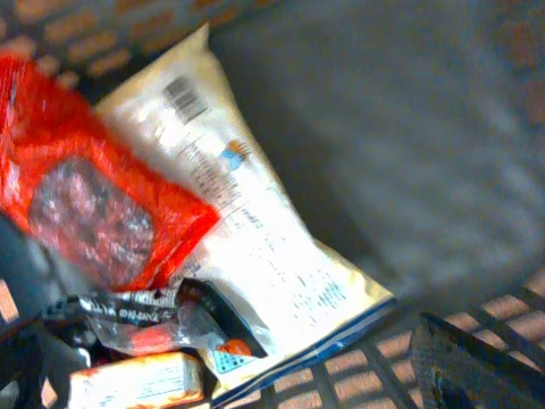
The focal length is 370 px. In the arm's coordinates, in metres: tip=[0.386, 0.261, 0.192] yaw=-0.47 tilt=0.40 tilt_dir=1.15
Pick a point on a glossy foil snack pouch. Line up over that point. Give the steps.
Glossy foil snack pouch: at (64, 180)
Where the gripper would land: (234, 253)
Offset right in the image ≈ -0.093 m
Offset up in the image ≈ 0.040 m
Image right, in the arm's axes = (cos(yaw), sin(yaw)) = (cos(-0.47), sin(-0.47)) = (0.892, -0.453)
Image up, in the arm's axes = (-sin(yaw), cos(yaw)) = (0.453, 0.892)
Move = offset right · image right + offset up · image up = -0.093 · (0.892, -0.453) + 0.040 · (0.453, 0.892) = (-0.065, 0.078) m
Goal = tip + move = (0.386, 0.261) + (-0.065, 0.078) = (0.321, 0.339) m
Length of the move = √((-0.065)² + 0.078²) = 0.102 m
Already lined up (within 0.02 m)? 0.102 ≥ 0.02, so no
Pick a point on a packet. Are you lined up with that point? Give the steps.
Packet: at (298, 293)
Where the gripper would land: (234, 253)
Offset right in the image ≈ 0.037 m
Offset up in the image ≈ -0.024 m
Image right, in the arm's axes = (cos(yaw), sin(yaw)) = (cos(-0.47), sin(-0.47)) = (0.892, -0.453)
Image up, in the arm's axes = (-sin(yaw), cos(yaw)) = (0.453, 0.892)
Move = offset right · image right + offset up · image up = 0.037 · (0.892, -0.453) + (-0.024) · (0.453, 0.892) = (0.022, -0.038) m
Goal = tip + move = (0.386, 0.261) + (0.022, -0.038) = (0.408, 0.223) m
Length of the move = √(0.022² + (-0.038)²) = 0.044 m
Lined up (within 0.02 m)? 0.044 ≥ 0.02, so no
